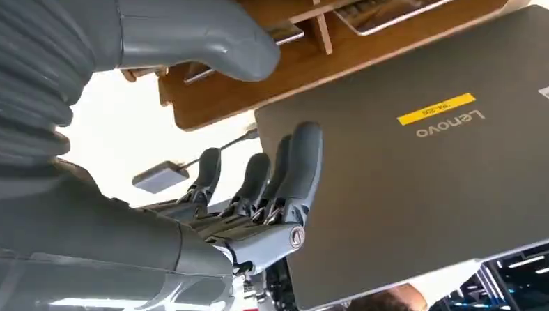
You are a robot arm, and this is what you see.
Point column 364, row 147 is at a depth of 285 millimeters.
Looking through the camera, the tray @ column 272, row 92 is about 169 millimeters away.
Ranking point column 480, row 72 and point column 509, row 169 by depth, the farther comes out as point column 480, row 72.
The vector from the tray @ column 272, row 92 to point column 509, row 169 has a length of 202 millimeters.
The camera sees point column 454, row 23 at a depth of 161 millimeters.
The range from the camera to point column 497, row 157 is 242 millimeters.
